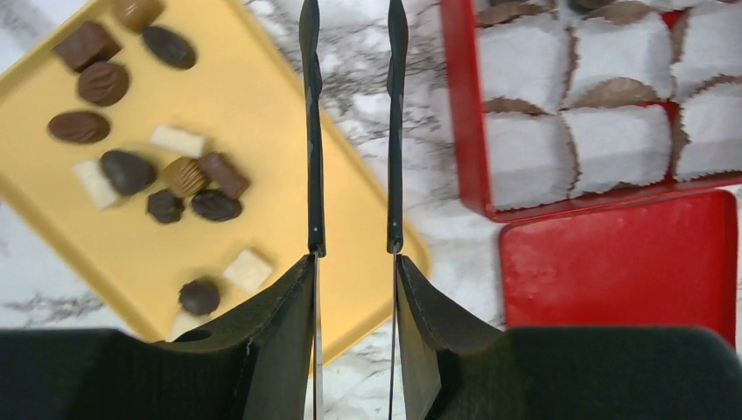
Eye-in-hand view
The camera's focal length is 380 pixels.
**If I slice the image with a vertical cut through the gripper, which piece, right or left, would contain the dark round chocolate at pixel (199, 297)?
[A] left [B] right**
A

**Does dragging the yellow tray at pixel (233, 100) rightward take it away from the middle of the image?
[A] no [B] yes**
A

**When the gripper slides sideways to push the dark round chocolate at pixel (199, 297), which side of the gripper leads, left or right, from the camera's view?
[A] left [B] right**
A

